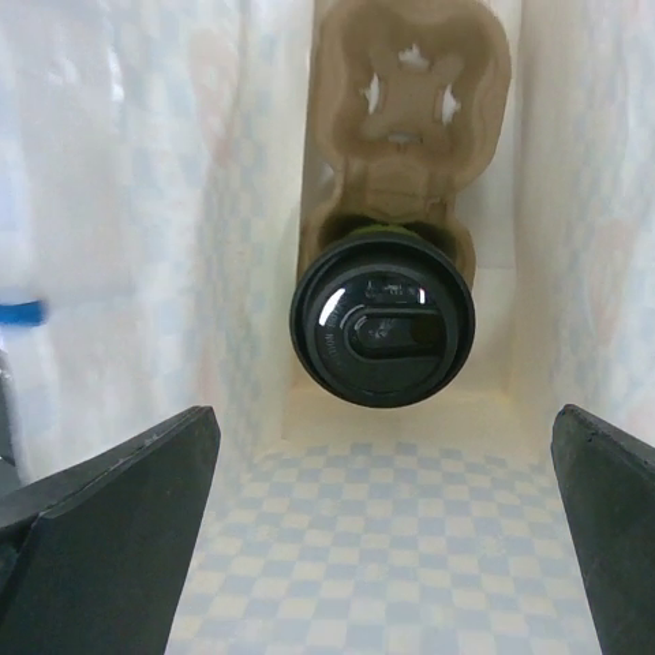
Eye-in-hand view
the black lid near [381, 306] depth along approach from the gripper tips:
0.10 metres
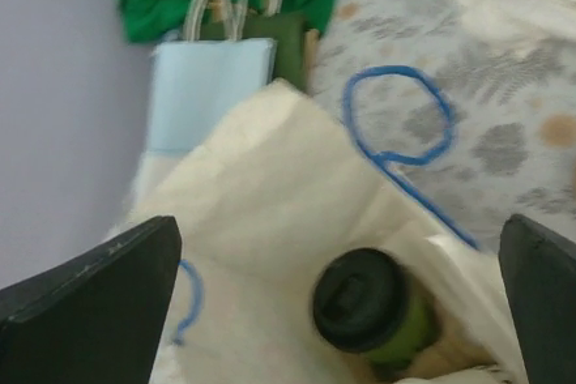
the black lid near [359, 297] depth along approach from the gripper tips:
0.12 metres
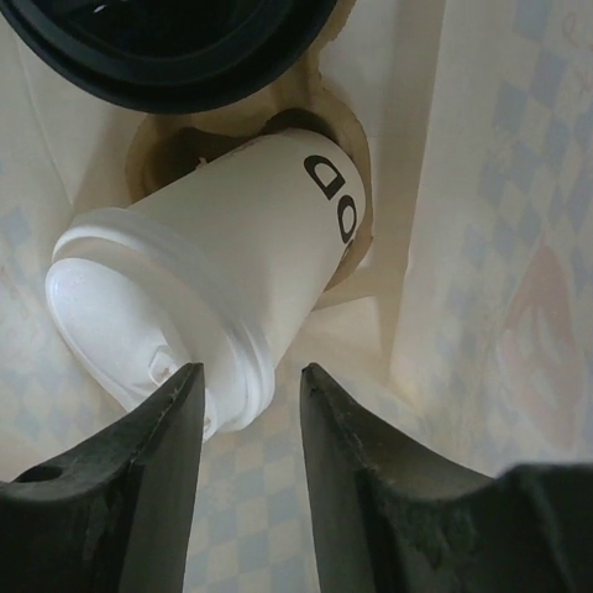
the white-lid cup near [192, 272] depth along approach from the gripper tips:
0.03 metres
